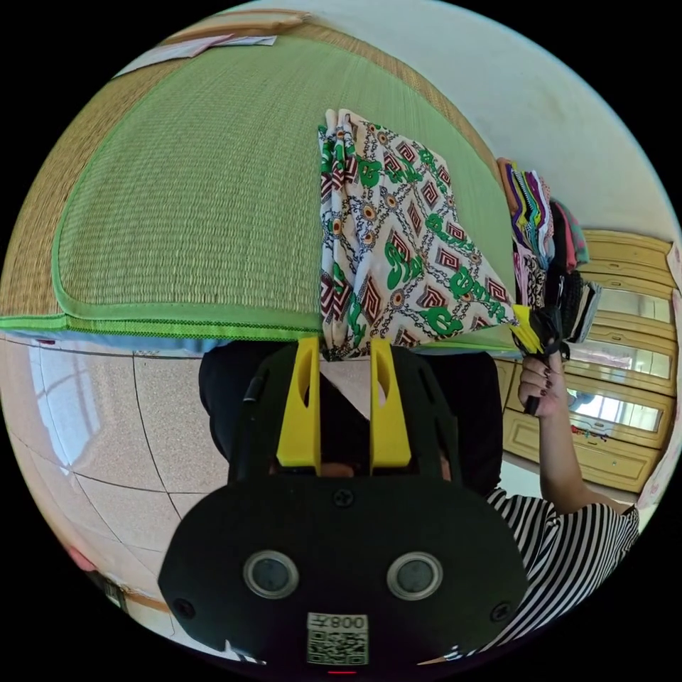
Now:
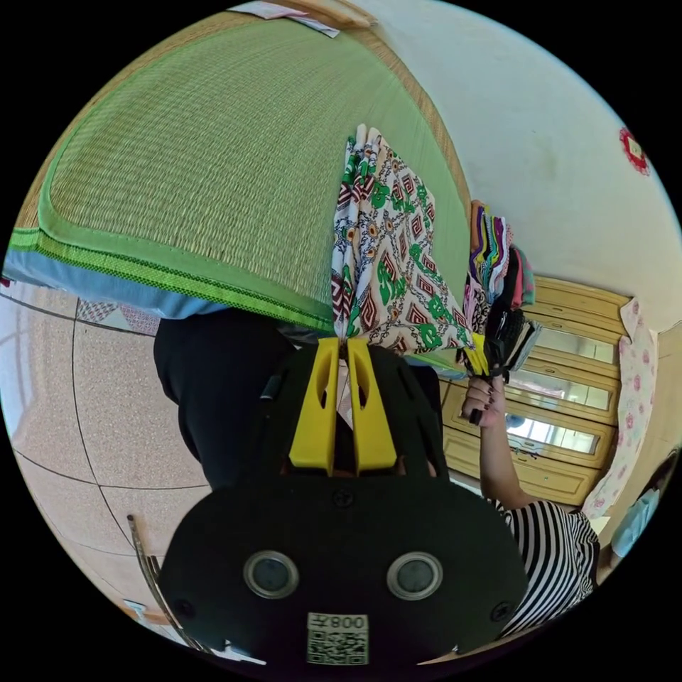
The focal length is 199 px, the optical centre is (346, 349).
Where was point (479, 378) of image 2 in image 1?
[533, 357]
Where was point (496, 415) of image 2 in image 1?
[555, 401]
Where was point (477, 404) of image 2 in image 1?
[532, 390]
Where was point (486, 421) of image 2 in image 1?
[545, 409]
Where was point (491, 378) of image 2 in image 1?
[547, 356]
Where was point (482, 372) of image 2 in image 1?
[536, 350]
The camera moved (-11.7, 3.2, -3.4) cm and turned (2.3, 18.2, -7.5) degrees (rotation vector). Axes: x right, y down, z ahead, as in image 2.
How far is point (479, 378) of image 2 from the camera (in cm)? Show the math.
In image 1: (533, 357)
Lens distortion: too large to triangulate
Estimated depth ≈ 101.5 cm
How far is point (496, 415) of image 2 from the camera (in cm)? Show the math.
In image 1: (555, 401)
Lens distortion: too large to triangulate
Estimated depth ≈ 90.9 cm
